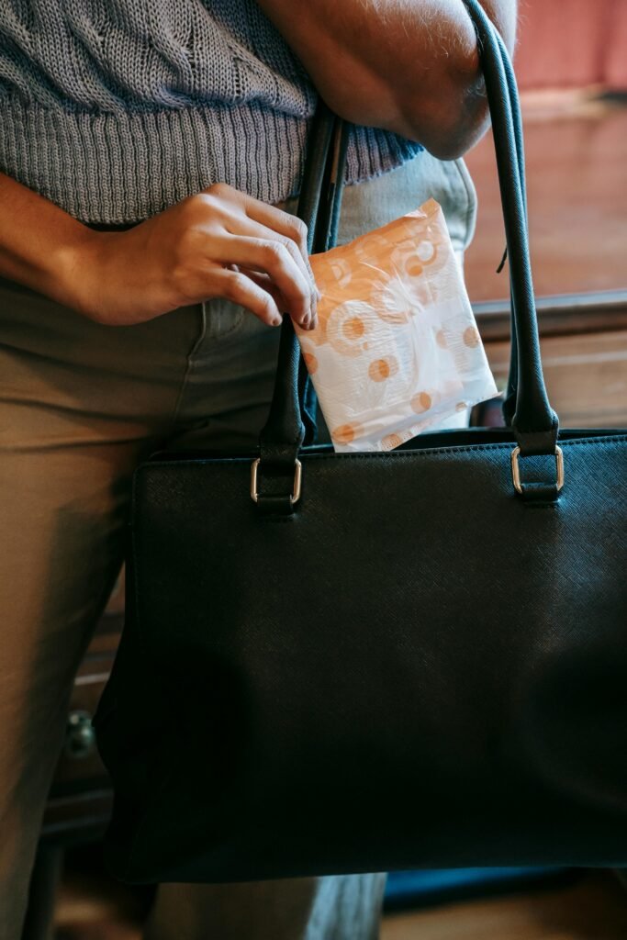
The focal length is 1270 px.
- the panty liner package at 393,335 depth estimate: 61.4 cm.
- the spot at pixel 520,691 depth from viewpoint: 60.6 cm.
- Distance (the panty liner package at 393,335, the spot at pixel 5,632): 25.2 cm.
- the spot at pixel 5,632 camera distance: 65.9 cm.
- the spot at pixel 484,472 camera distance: 61.6 cm.
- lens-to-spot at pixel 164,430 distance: 68.6 cm.
